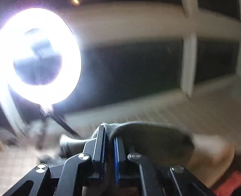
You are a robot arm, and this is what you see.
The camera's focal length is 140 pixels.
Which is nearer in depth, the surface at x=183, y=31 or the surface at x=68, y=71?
the surface at x=68, y=71
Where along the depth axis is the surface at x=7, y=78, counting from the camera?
approximately 29 centimeters
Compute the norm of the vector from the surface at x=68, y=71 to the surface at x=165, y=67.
approximately 49 centimeters
